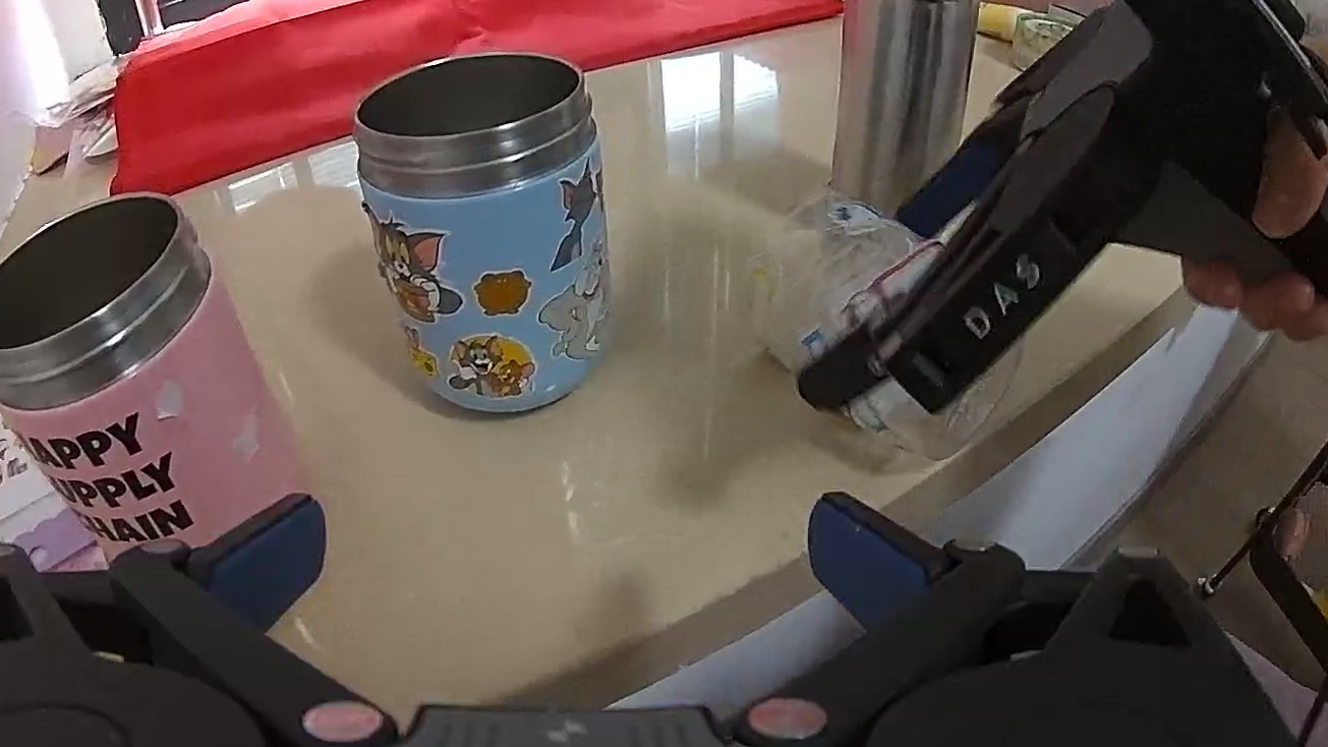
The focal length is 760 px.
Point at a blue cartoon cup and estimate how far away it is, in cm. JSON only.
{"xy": [478, 155], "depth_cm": 21.3}
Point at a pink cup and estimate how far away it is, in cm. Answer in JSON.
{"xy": [105, 334], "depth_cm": 16.5}
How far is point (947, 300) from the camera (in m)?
0.15
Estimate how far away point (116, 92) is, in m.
0.56
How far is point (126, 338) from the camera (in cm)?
16.9
